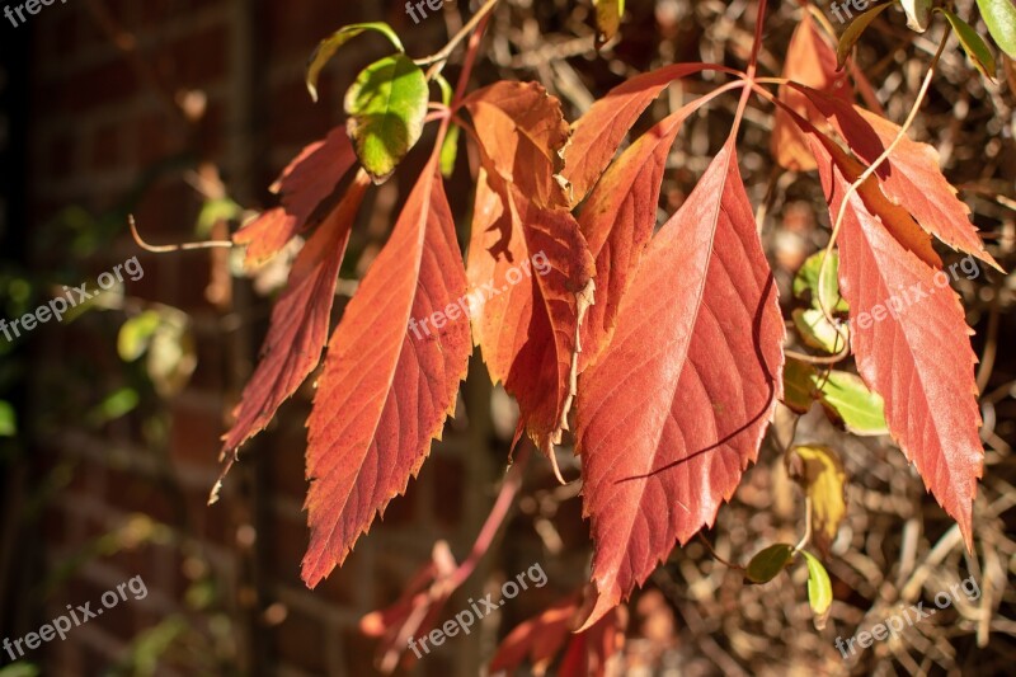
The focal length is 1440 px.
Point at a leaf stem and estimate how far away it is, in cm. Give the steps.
Pixel: (876, 167)
Endpoints: (818, 301), (950, 27)
Size in pixels = sqrt((950 - 818)^2 + (301 - 27)^2) = 304 px
Real size ≈ 6.9 cm
Depth = focal length * real size / size in pixels = 1440 * 6.9 / 304 = 32.7 cm
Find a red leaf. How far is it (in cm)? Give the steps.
Pixel: (681, 386)
Endpoints: (586, 626), (730, 142)
Size in pixels = sqrt((730 - 586)^2 + (626 - 142)^2) = 505 px
Real size ≈ 11.4 cm
Depth = focal length * real size / size in pixels = 1440 * 11.4 / 505 = 32.5 cm
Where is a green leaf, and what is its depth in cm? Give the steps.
Pixel: (386, 113)
Endpoints: (374, 180), (398, 55)
Size in pixels = sqrt((398 - 374)^2 + (180 - 55)^2) = 127 px
Real size ≈ 3.1 cm
Depth = focal length * real size / size in pixels = 1440 * 3.1 / 127 = 35.1 cm
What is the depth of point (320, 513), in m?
0.340
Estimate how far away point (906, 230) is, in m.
0.332
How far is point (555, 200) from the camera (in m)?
0.326
